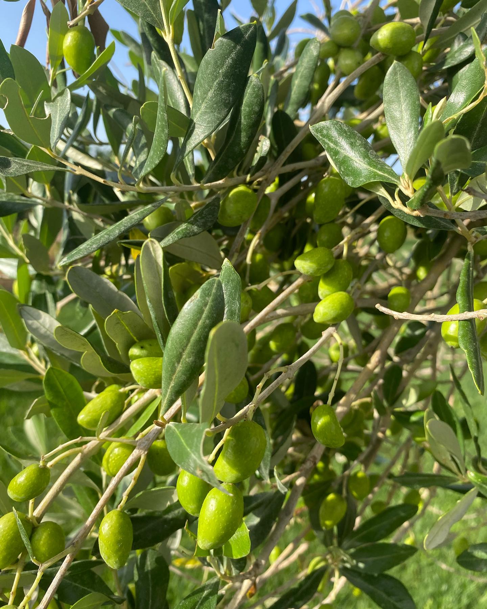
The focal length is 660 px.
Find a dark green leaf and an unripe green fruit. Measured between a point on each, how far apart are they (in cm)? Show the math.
Dark green leaf: pixel (468, 324), depth ≈ 24.3 cm
Unripe green fruit: pixel (219, 517), depth ≈ 22.6 cm
Gap in the image plane ≈ 11.2 cm
Depth gap = 24.3 - 22.6 = 1.7 cm
Straight-line distance = sqrt(gap in the image plane^2 + depth gap^2) = sqrt(11.2^2 + 1.7^2) = 11.3 cm
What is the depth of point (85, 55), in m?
0.299
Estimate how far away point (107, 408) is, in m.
0.276
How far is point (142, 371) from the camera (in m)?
0.252
